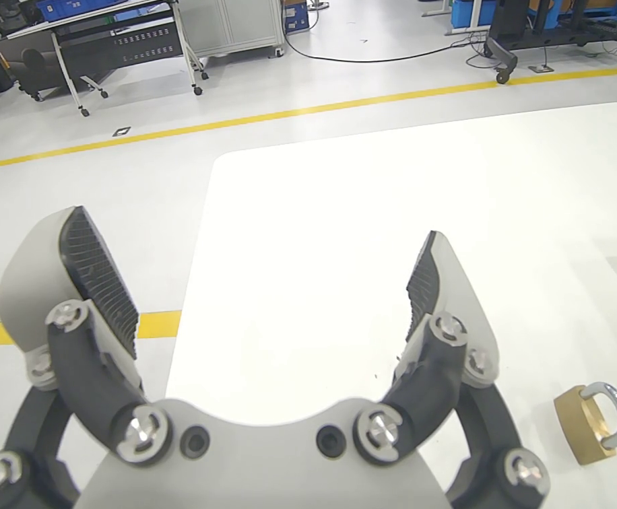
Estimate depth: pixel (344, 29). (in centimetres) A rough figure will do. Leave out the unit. 319
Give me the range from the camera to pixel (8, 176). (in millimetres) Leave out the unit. 2001
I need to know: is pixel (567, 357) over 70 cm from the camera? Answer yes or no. no
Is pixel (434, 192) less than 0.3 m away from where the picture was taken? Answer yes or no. no
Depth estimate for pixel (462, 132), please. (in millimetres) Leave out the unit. 483
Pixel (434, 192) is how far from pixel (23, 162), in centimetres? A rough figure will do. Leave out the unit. 293
